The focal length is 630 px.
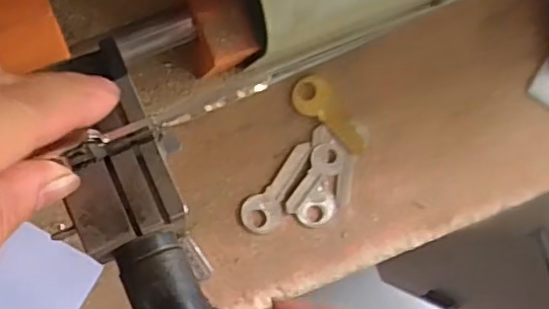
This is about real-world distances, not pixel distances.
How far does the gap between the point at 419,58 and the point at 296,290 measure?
0.13 m

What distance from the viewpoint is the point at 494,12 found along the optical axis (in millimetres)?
345

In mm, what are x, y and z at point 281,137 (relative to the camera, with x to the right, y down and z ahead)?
(3, -8, 318)

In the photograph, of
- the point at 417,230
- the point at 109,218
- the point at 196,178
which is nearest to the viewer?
the point at 109,218

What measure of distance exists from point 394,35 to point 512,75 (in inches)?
2.77

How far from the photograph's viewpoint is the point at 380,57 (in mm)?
327

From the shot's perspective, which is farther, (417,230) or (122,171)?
(417,230)

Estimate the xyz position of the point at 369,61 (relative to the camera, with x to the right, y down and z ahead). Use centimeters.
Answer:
(4.6, -4.6, 32.6)

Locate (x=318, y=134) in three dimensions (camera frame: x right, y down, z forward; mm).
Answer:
(21, -10, 322)

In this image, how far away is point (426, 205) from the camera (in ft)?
1.11

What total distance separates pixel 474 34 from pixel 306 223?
0.13 metres

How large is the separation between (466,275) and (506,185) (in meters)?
0.57

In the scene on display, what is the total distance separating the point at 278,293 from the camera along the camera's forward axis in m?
0.32

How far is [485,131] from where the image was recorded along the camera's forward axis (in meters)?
0.35

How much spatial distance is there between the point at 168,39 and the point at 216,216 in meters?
0.11

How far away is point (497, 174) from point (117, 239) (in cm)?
24.1

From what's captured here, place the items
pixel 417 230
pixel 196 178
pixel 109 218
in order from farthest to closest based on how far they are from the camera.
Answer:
pixel 417 230, pixel 196 178, pixel 109 218

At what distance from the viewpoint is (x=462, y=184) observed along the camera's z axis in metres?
0.34

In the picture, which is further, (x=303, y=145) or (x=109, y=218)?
(x=303, y=145)

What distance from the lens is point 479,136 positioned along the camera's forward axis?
34.6cm

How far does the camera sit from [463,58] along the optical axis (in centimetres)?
34.3

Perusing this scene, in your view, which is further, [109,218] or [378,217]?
[378,217]

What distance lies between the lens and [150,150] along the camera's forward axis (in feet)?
0.58
